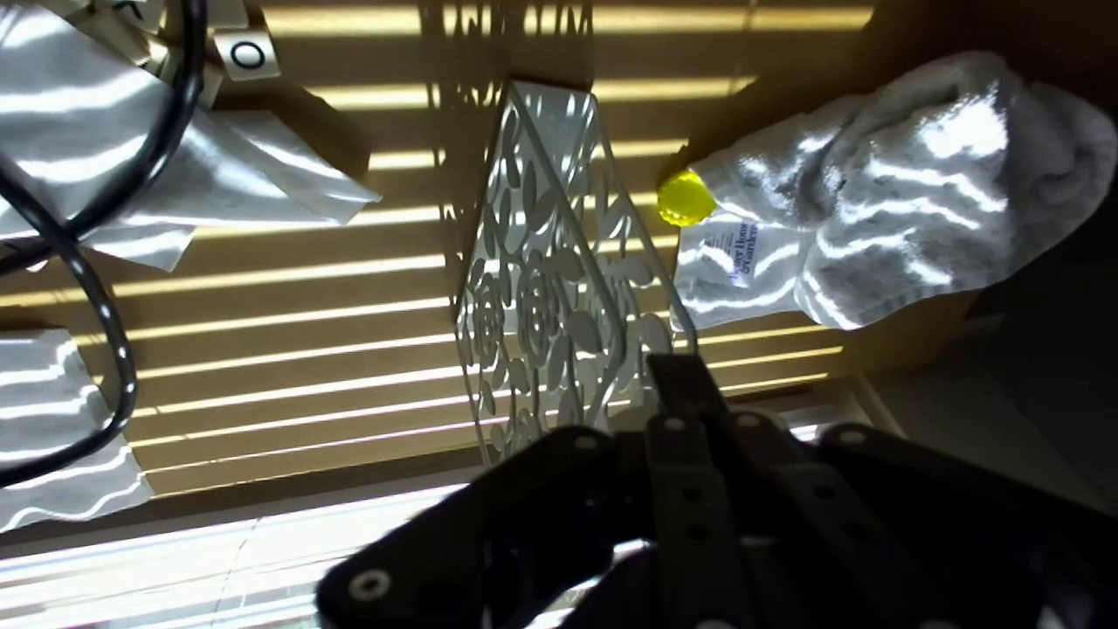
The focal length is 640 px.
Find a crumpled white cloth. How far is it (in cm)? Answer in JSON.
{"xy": [908, 192], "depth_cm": 33.2}
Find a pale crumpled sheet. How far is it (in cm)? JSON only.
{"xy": [262, 174], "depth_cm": 26.6}
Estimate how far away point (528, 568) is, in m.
0.11
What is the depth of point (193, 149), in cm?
26.0
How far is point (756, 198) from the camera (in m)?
0.33
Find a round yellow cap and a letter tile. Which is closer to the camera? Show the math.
Round yellow cap: pixel (686, 199), depth: about 34.1 cm
Letter tile: pixel (248, 55), depth: about 24.4 cm
Compare the depths: 24.4 < 34.1
Answer: letter tile
